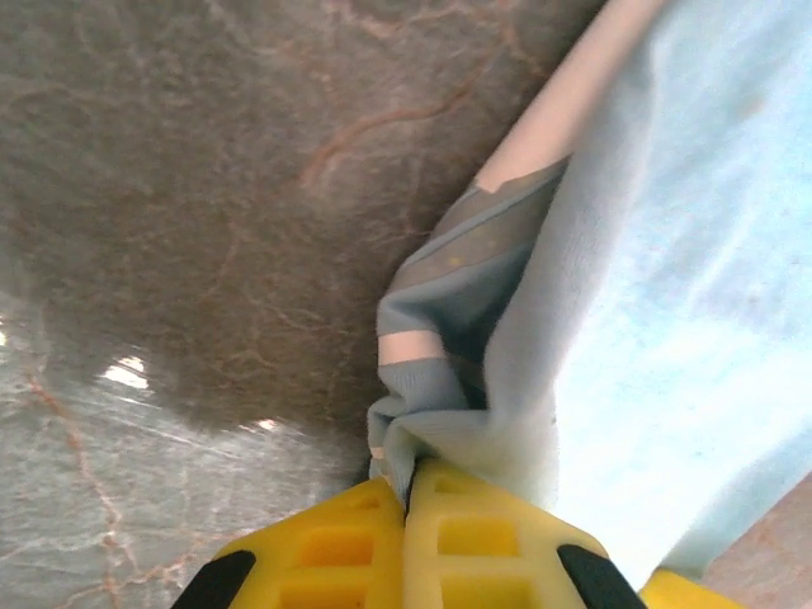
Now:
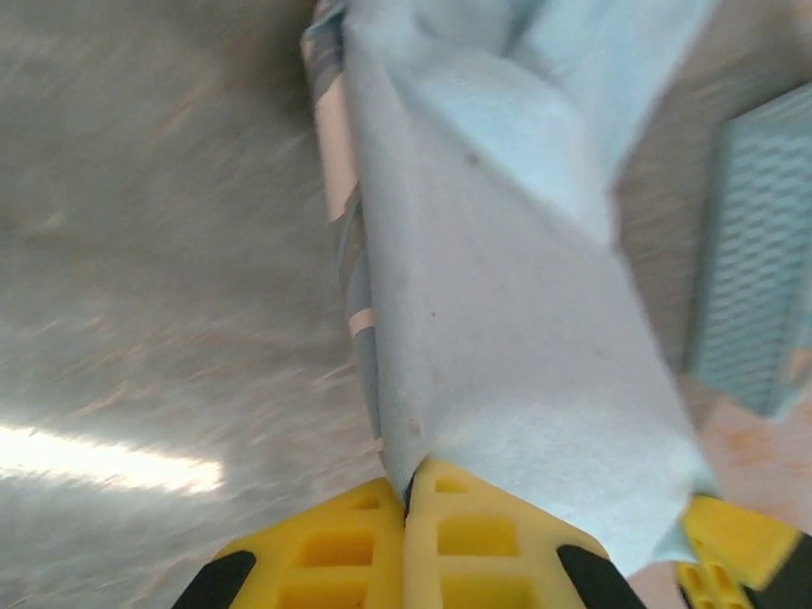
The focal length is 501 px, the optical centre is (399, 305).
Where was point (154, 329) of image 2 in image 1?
[213, 537]
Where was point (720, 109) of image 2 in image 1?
out of view
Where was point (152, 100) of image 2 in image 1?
[275, 135]
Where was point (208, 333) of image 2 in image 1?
hidden
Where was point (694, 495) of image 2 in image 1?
out of view
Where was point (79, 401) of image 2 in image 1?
out of view
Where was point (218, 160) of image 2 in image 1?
[387, 260]
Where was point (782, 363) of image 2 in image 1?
out of view
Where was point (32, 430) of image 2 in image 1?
out of view
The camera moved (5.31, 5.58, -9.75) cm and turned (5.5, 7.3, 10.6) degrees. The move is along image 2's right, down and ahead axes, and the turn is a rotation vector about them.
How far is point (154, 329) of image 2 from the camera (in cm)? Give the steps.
Match in image 1: (213, 537)
Lens distortion: small
With the camera's turn undone = (213, 537) rotated by (-5.5, -7.3, -10.6) degrees = (181, 654)
Disparity in y = 654 − 329 = 325 px
Pixels from centre = 654 − 305 = 349 px
Depth = (focal length × move down − pixels from centre × move ahead) / disparity = (501 × 5.58 − 349 × (-9.75)) / 325 = (2795.58 − (-3402.75)) / 325 = 6198.33 / 325 = 19.1 cm
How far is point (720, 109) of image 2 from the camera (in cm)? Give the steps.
Match in image 1: out of view, so can't triangulate
Estimated depth ≈ 39.2 cm
